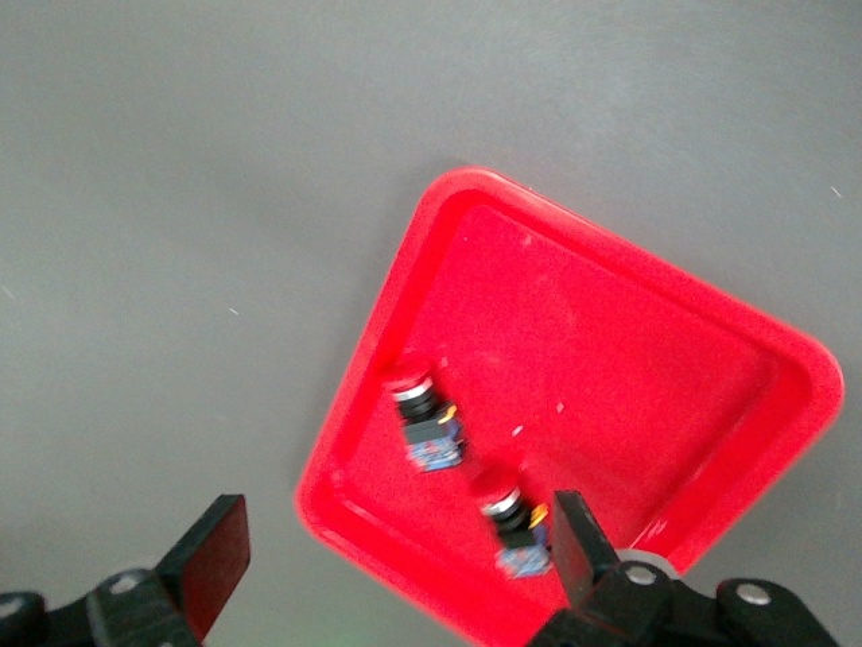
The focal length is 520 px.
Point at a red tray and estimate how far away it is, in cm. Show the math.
Pixel: (600, 371)
Edges: (359, 341), (722, 531)
Size in pixels = √((722 - 359)² + (531 - 341)²) = 410 px
Real size ≈ 26.7 cm
Depth = focal length · real size / size in pixels = 520 · 26.7 / 410 = 33.9 cm
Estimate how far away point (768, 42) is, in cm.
26.6
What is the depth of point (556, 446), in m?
0.38
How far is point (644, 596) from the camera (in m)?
0.10
